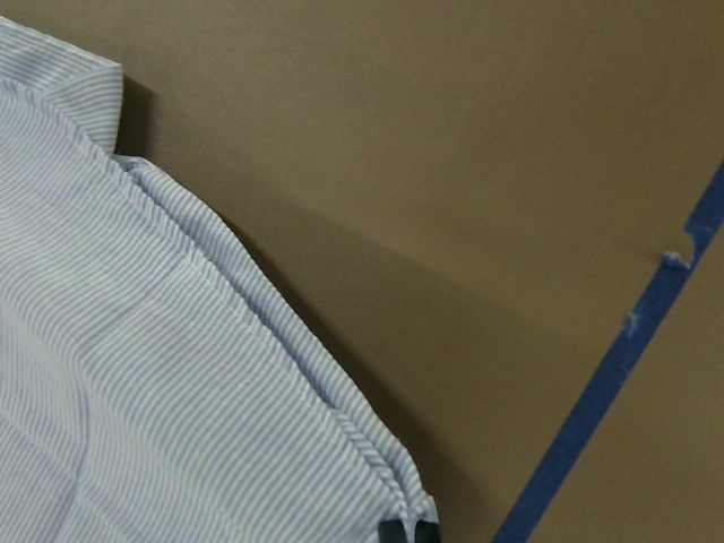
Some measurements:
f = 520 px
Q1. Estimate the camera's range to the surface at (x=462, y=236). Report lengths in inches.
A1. about 8in

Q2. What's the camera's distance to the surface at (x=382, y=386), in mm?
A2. about 198mm

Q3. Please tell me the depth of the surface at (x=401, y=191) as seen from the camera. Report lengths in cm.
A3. about 20cm

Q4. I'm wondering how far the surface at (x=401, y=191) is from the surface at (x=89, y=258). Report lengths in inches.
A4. about 5in

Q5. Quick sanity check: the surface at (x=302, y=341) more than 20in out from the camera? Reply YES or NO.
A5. NO

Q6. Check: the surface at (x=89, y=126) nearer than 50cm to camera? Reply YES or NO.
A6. YES

